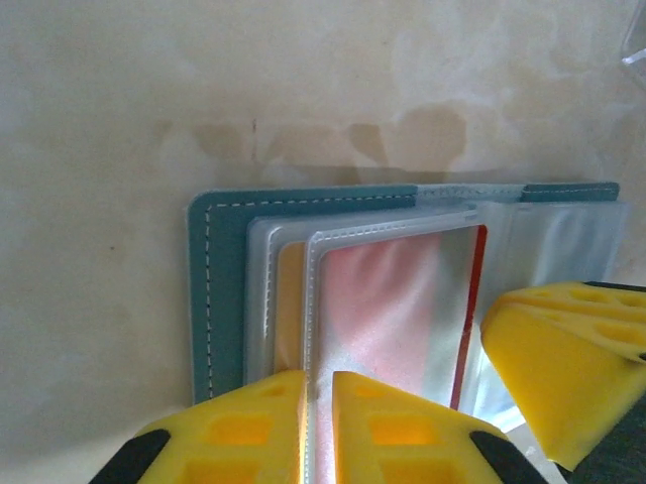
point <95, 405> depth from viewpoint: 8.4 cm.
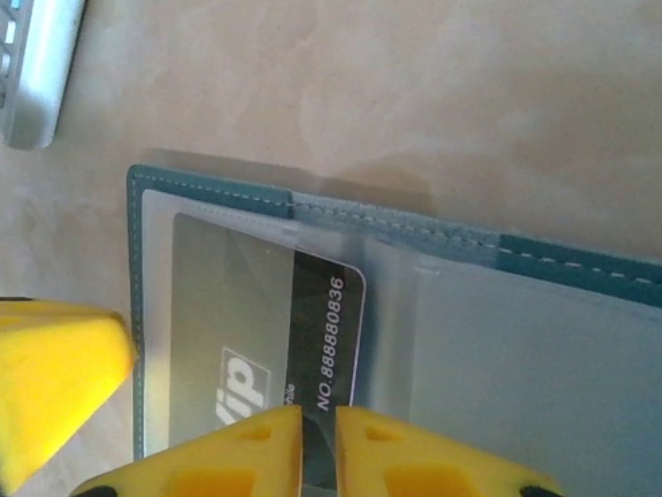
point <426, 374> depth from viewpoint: 9.7 cm.
